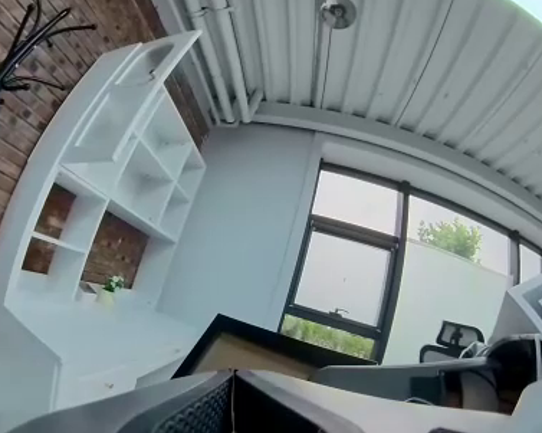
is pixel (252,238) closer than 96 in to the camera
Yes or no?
Yes
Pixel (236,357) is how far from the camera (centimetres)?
~16 cm
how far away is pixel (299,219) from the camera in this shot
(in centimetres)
~189 cm
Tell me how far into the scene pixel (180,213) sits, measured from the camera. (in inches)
~62 in
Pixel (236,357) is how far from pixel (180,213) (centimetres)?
~156 cm
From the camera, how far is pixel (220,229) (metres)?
~1.83 m
